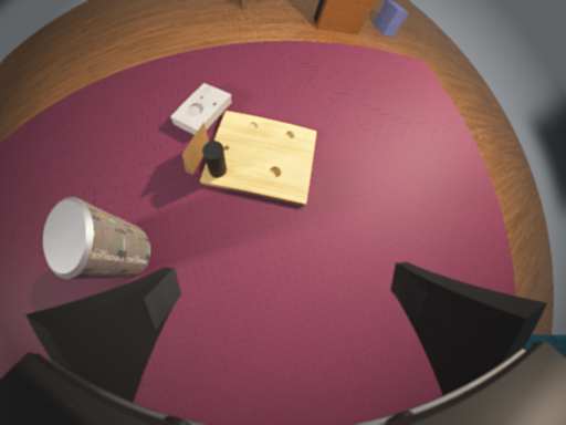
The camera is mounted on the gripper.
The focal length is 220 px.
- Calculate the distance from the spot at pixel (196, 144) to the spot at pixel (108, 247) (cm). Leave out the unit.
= 15.0
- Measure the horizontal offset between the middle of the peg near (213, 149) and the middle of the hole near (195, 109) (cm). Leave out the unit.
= 9.9
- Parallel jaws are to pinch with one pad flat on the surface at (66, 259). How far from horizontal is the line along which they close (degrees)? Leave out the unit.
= 90
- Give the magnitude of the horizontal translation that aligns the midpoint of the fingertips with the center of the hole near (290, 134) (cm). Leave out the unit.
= 18.6
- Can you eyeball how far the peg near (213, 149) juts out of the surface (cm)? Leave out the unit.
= 4.9
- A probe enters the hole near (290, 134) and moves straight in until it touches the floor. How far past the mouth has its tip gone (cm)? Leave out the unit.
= 0.5
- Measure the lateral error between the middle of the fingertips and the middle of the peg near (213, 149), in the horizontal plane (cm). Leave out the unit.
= 13.7
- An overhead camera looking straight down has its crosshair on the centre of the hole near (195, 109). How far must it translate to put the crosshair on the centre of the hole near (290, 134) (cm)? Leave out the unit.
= 13.8
